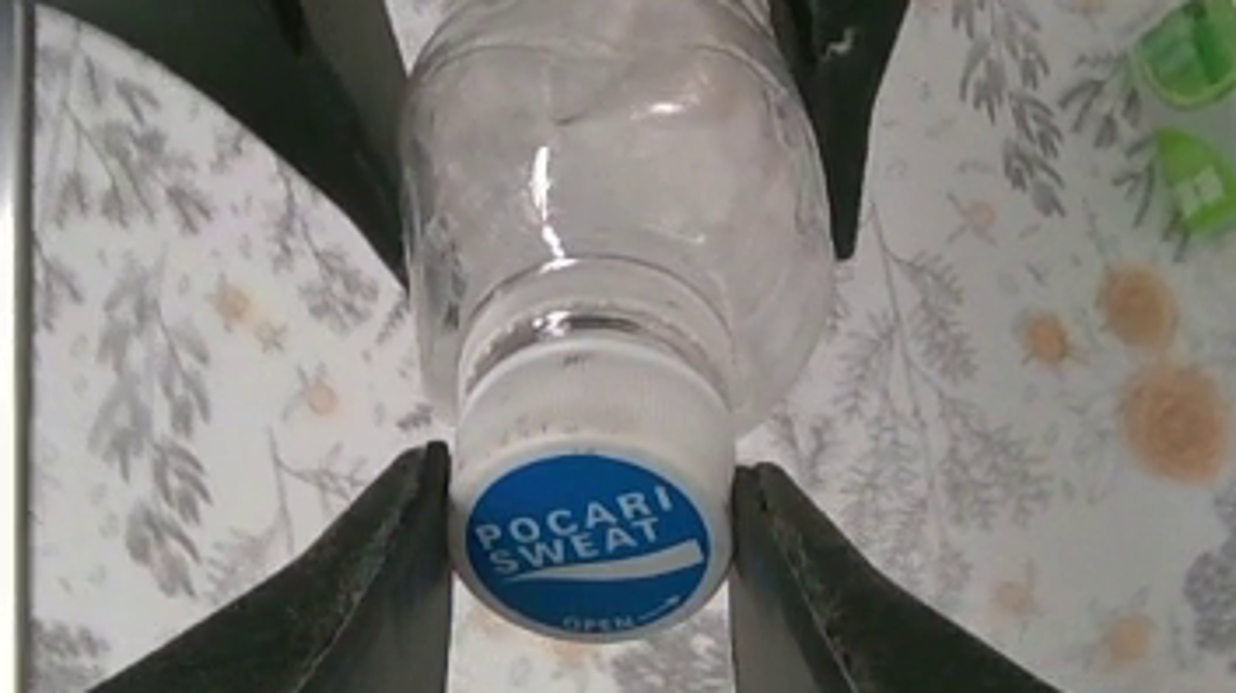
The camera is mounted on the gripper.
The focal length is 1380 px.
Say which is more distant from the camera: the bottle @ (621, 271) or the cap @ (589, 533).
My answer is the bottle.
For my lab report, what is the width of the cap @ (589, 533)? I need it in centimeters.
The cap @ (589, 533): about 2.7 cm.
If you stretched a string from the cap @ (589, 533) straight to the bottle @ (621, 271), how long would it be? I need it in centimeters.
Around 3.9 cm.
